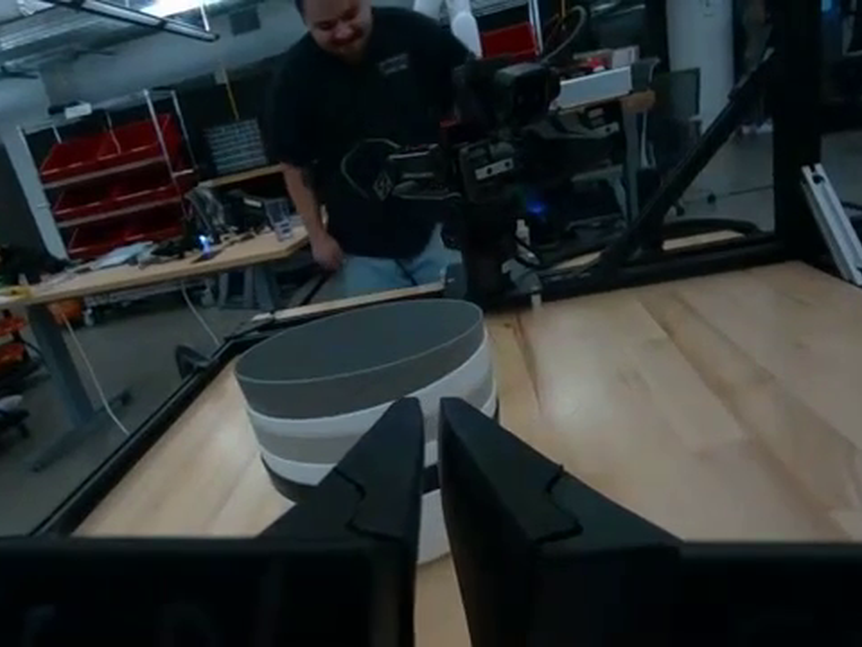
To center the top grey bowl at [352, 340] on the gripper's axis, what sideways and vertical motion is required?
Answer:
0.036 m to the left, then 0.096 m down
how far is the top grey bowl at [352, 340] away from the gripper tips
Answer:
0.315 m
